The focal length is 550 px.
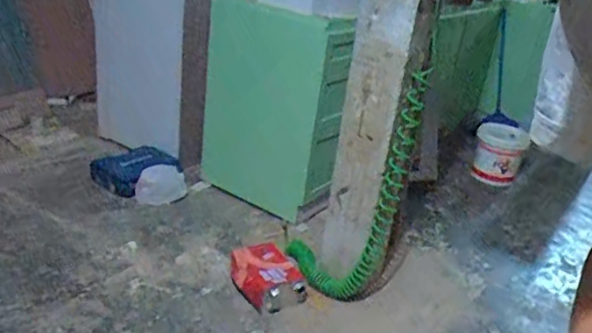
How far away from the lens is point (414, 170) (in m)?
2.738

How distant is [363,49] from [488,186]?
1420 millimetres

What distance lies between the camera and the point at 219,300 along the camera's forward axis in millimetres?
1856

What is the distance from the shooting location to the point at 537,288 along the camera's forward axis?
214.9cm

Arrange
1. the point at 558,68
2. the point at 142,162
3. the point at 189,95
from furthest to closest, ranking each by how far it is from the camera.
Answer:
the point at 142,162, the point at 189,95, the point at 558,68

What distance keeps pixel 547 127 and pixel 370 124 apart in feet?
4.146

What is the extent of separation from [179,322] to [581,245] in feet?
6.221

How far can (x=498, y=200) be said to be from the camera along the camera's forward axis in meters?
2.598

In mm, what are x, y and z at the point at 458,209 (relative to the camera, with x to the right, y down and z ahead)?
(778, 203, 2631)

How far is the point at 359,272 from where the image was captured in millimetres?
1830

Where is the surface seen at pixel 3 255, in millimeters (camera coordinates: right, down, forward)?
(-1154, 351, 2171)

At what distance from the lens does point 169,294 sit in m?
1.842

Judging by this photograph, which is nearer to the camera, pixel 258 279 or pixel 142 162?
pixel 258 279

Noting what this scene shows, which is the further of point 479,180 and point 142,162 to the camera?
point 479,180

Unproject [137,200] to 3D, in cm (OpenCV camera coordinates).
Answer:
(-67.8, 14.5, 235.5)

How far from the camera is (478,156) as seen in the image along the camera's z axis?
111.23 inches

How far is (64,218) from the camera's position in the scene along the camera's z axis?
231.5 centimetres

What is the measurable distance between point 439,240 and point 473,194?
479 millimetres

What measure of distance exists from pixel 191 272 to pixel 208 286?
105 mm

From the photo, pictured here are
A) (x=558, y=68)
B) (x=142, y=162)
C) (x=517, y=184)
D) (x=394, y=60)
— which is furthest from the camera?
(x=517, y=184)

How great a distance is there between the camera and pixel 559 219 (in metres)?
2.612

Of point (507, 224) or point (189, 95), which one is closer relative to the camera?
point (189, 95)

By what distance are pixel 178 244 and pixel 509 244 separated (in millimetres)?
1406
